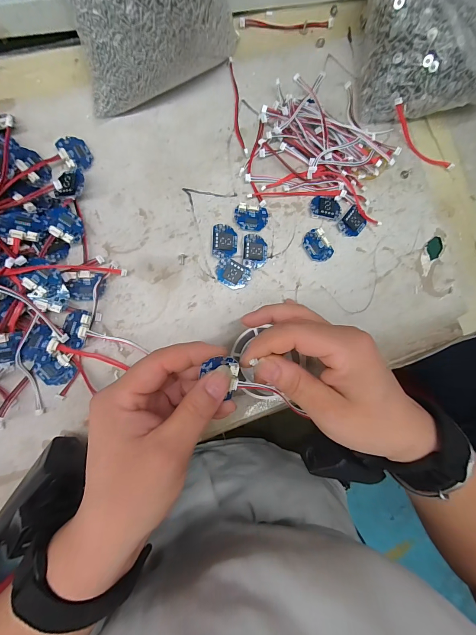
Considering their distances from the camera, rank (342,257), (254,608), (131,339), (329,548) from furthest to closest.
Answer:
(342,257) → (131,339) → (329,548) → (254,608)

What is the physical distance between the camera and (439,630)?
0.152 m

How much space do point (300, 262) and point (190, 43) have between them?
0.181 metres

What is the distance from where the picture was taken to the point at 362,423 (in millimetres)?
159

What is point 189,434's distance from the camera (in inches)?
5.90

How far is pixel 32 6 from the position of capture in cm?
21.9

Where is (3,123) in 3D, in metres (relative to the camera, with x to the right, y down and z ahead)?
(-0.178, -0.148, 0.223)

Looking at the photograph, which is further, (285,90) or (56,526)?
(285,90)

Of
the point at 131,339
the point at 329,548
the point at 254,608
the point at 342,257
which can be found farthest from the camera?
the point at 342,257

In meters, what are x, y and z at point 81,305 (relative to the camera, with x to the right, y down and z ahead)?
(-0.124, -0.009, 0.231)

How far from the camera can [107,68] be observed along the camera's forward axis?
0.215 meters

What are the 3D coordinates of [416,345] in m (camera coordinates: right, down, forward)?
(0.162, 0.025, 0.267)

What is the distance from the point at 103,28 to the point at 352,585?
0.377 m

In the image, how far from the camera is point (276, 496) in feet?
1.063

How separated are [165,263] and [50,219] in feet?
0.294

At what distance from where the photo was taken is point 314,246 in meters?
0.258

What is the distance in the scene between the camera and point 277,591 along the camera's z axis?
0.166 metres

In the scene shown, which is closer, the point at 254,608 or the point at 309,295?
the point at 254,608

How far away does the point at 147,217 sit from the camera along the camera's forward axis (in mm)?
244

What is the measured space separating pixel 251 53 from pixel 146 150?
0.136 m

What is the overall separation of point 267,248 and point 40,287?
17.7cm

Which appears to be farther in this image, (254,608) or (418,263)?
(418,263)

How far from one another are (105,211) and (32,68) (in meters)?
0.132
